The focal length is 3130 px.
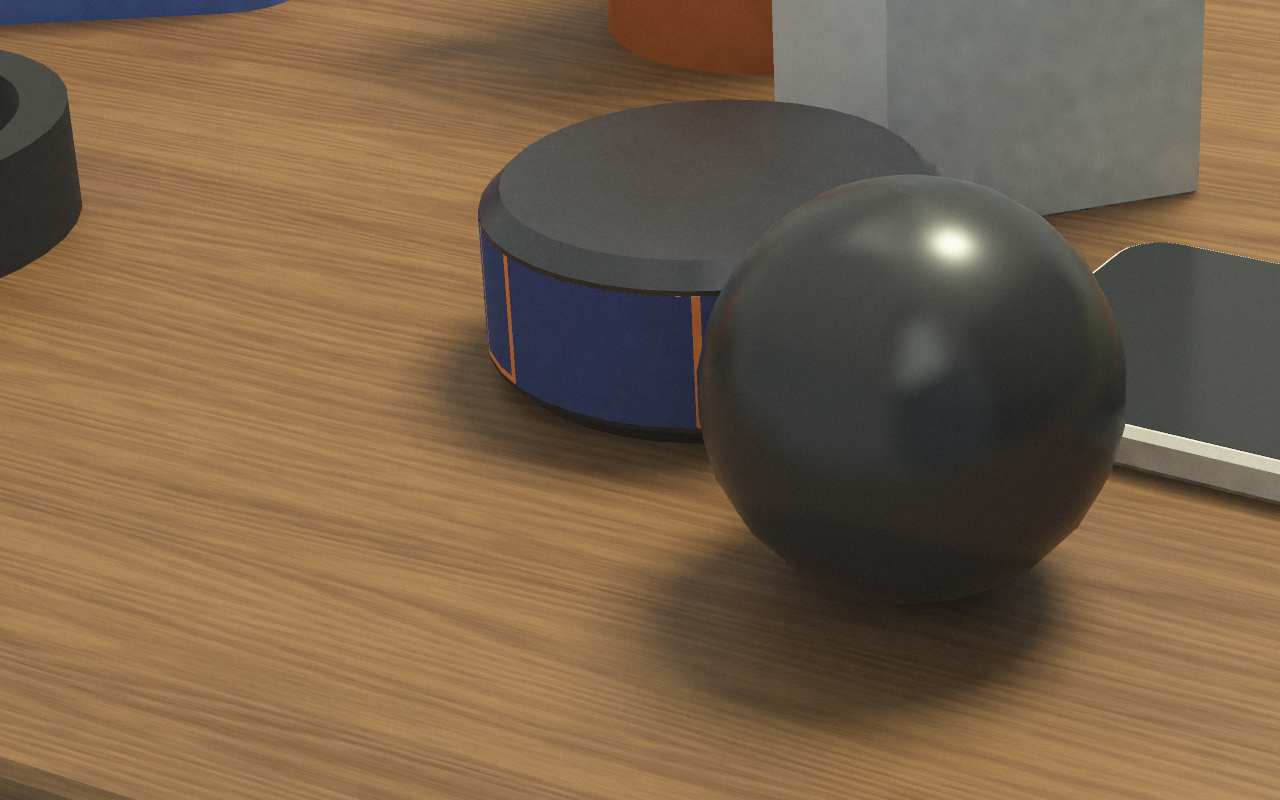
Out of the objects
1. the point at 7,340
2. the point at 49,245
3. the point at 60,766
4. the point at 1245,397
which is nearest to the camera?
the point at 60,766

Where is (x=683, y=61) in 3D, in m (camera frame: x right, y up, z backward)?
(0.010, 0.078, -0.719)

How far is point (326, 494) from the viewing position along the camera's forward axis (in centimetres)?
53.8

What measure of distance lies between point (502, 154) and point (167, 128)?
80mm

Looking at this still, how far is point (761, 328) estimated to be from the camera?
0.466m

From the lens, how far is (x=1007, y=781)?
0.448m

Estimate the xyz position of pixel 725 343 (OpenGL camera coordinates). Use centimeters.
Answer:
(1.3, 0.9, -47.4)

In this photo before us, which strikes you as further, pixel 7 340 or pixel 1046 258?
pixel 7 340

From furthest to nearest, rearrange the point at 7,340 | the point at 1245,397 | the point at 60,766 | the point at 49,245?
the point at 49,245 → the point at 7,340 → the point at 1245,397 → the point at 60,766

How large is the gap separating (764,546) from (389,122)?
0.711ft

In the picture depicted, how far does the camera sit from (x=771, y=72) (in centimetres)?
71.3

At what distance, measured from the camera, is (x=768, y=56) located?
0.711 m

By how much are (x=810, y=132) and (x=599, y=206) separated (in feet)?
0.165

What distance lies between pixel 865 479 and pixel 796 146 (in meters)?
0.133

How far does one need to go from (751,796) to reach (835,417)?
5.7 centimetres

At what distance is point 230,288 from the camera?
619mm

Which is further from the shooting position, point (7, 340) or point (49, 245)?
point (49, 245)

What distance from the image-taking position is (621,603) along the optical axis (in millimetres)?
499

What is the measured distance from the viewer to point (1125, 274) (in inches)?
23.00

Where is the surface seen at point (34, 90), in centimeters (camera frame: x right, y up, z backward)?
(-12.7, 6.5, -65.7)

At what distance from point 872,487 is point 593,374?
0.318ft

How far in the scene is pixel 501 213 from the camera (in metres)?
0.558
